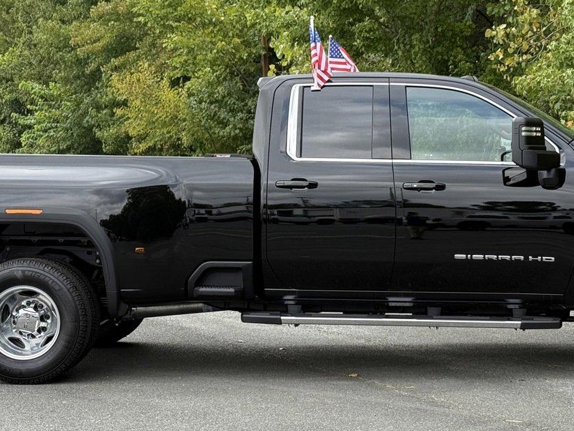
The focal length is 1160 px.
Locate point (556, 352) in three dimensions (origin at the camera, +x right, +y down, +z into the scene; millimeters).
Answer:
(2184, 1106, 9358)

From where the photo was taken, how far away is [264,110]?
27.4 ft

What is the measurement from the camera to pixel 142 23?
126ft

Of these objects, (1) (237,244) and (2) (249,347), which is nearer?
(1) (237,244)

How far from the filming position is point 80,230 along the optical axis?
26.8 ft

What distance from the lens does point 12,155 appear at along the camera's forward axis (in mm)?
8270

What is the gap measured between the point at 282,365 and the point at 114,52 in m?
33.9

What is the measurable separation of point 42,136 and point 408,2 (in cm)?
3184

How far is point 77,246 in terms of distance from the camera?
848cm

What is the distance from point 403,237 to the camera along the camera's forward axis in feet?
26.1

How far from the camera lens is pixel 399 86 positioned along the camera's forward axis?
27.1 ft

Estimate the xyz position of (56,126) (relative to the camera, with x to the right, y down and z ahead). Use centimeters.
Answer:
(-966, -374, 4905)

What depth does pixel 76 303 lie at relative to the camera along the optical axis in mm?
8005

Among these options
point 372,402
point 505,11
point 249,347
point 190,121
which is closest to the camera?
point 372,402

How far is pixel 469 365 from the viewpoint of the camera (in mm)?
8700

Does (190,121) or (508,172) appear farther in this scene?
(190,121)

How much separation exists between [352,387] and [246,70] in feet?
79.0

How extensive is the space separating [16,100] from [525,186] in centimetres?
5515

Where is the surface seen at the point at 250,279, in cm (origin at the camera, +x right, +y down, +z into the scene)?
(-25, 44, 807)

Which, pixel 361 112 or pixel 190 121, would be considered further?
pixel 190 121

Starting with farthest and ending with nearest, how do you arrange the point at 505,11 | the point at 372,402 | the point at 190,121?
the point at 190,121 > the point at 505,11 > the point at 372,402

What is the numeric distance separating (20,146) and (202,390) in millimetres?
52386

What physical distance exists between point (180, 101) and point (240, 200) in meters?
25.3
